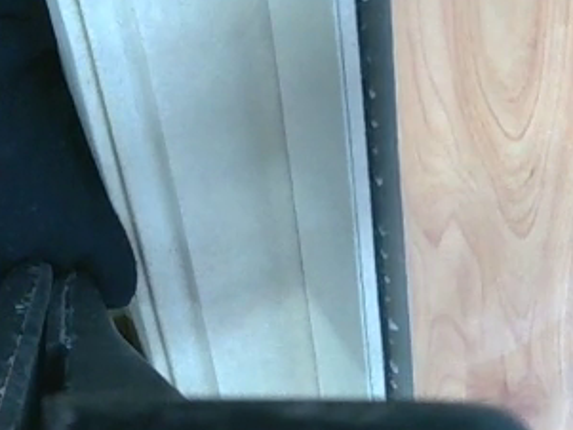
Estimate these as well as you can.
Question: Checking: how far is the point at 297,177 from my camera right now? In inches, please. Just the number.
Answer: 5.8

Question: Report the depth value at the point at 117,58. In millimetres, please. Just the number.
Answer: 127

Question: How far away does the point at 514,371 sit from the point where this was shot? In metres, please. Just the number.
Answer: 0.274

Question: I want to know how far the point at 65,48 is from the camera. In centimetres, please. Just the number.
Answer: 12.3

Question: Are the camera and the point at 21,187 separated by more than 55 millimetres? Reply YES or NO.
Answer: YES

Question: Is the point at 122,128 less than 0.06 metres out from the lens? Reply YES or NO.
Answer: NO

